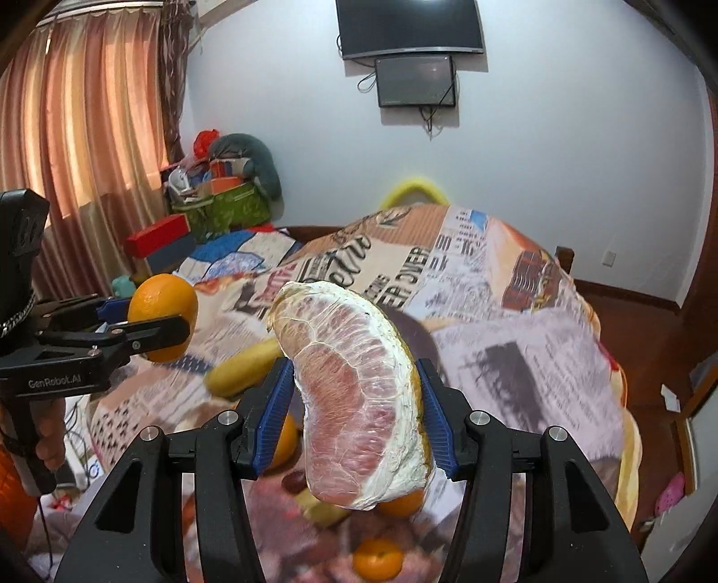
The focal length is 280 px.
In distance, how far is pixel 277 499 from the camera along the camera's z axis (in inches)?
6.95

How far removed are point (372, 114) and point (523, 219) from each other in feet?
3.268

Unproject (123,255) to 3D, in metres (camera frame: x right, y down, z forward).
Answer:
(-1.476, -0.273, 1.344)

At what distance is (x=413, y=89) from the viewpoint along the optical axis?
1.047 meters

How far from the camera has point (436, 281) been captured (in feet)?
1.571

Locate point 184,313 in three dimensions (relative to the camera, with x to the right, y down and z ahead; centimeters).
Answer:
(-10.6, 1.0, 15.5)

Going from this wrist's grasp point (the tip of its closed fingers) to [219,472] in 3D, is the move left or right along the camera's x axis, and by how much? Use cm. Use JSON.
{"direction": "left", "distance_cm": 3.4}

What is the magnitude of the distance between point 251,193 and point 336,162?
58.4 centimetres

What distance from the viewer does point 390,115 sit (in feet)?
4.037

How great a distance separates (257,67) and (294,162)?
76.1 centimetres

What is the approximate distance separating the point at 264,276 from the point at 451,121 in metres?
1.264

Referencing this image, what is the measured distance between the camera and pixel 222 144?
1473mm

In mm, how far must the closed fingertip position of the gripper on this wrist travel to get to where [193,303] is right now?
117

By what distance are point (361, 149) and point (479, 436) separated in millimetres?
1591

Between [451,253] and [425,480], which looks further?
[451,253]

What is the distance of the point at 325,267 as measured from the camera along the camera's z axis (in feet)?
1.723

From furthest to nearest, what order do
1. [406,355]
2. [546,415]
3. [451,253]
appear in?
[451,253], [546,415], [406,355]

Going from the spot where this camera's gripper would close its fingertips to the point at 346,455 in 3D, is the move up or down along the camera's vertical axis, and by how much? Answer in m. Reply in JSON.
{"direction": "down", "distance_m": 0.022}

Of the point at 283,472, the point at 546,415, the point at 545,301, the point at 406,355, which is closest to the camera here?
the point at 406,355

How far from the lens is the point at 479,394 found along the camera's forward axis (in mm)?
258

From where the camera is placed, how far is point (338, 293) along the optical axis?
0.424ft

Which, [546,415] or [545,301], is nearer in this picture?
[546,415]

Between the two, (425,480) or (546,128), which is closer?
(425,480)

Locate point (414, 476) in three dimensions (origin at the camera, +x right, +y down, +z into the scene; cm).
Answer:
(2.4, 6.7, 8.6)

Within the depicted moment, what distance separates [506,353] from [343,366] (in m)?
0.275

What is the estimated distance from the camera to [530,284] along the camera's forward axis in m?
0.448

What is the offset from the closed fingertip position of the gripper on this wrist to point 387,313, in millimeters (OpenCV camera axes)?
(47, -17, 226)
